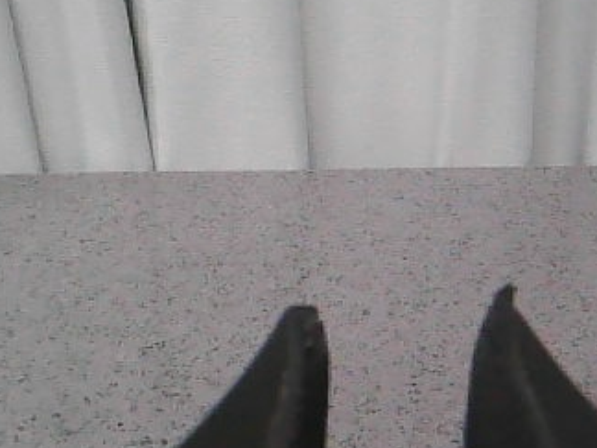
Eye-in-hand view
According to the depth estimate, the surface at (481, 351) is 11 cm from the camera.
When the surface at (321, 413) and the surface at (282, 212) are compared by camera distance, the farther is the surface at (282, 212).
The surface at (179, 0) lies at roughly 57 cm from the camera.
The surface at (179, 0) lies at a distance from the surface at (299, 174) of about 14 cm.
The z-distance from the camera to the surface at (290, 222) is 58 cm.
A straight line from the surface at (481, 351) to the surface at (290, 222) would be 47 cm long.
